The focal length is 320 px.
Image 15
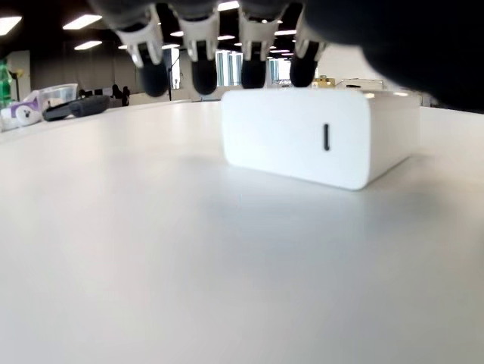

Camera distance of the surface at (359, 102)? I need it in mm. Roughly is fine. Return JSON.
{"result_mm": 87}

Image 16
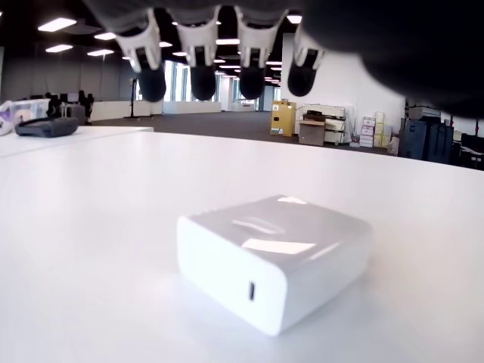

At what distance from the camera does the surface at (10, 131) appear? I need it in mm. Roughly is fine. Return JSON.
{"result_mm": 648}

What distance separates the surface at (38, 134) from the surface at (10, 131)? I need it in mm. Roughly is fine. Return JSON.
{"result_mm": 218}

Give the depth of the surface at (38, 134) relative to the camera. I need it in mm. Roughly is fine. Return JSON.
{"result_mm": 554}

